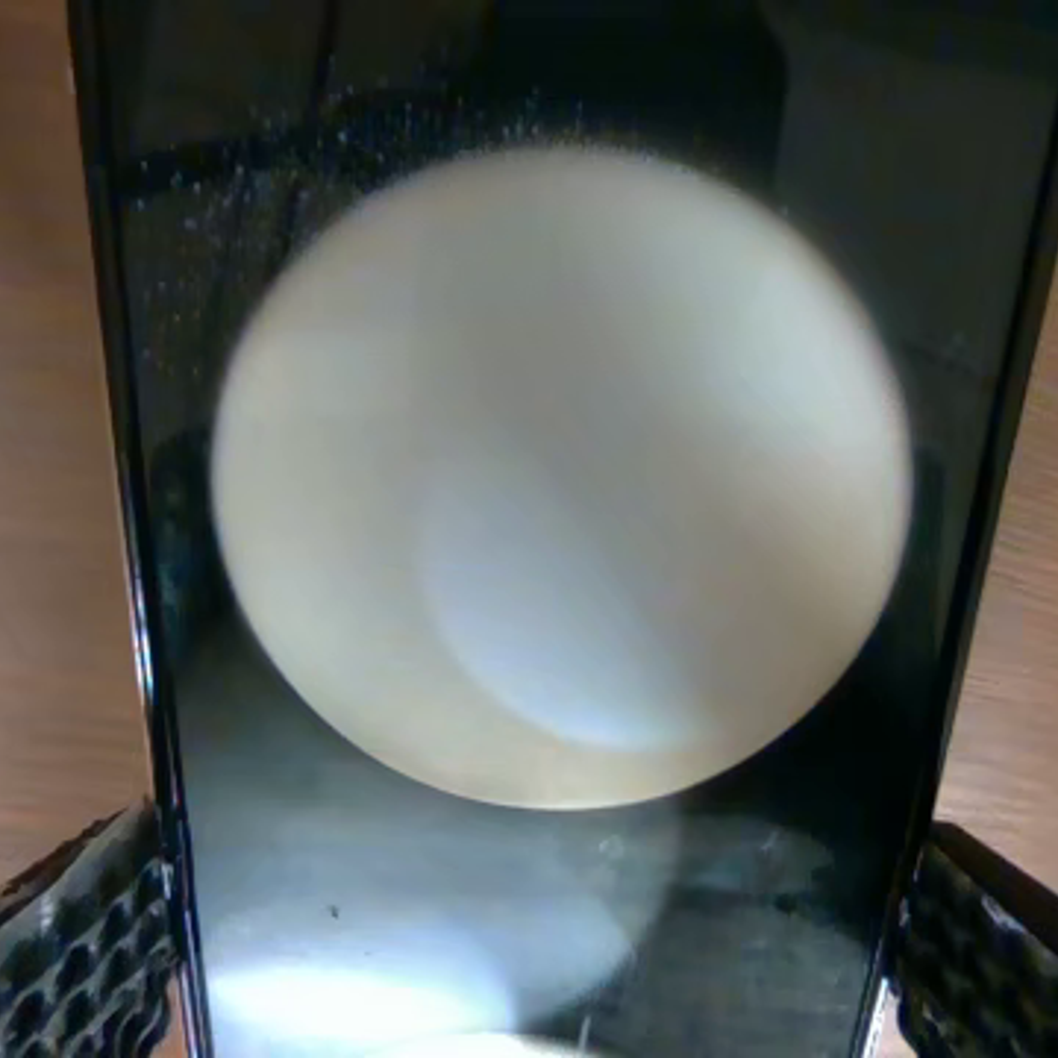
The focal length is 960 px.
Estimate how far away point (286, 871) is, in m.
0.091
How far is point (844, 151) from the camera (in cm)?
7.1
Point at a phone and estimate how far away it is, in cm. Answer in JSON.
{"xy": [659, 927], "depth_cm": 9.5}
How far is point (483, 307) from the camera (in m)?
0.074
